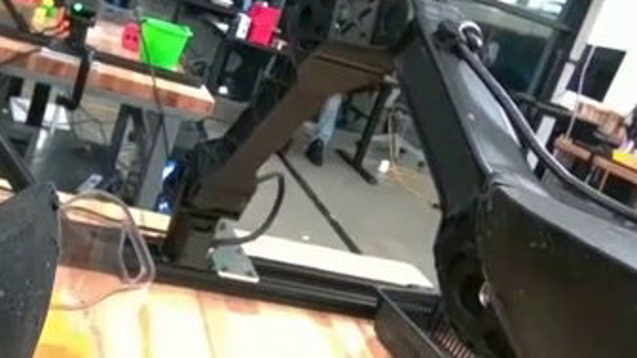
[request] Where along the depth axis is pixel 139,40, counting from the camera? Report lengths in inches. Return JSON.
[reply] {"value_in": 70.0}
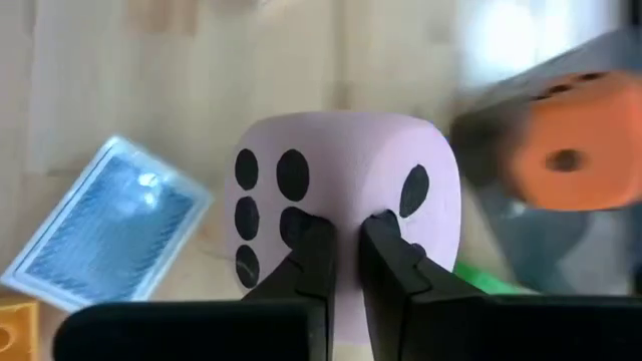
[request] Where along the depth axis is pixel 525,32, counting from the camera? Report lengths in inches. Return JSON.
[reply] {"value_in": 12.5}
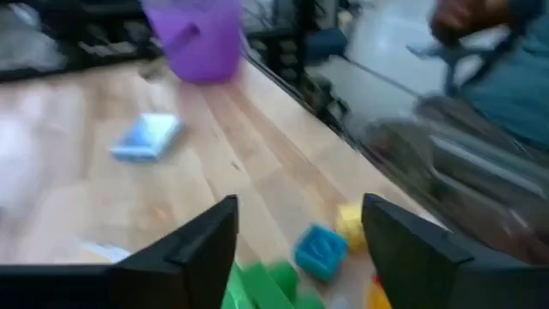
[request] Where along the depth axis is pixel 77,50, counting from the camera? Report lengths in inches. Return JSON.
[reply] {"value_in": 24.7}
